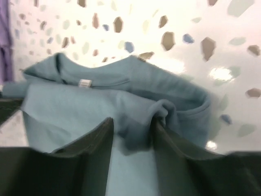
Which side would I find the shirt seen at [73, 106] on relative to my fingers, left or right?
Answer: left
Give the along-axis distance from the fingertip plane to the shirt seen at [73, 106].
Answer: approx. 3.5 centimeters
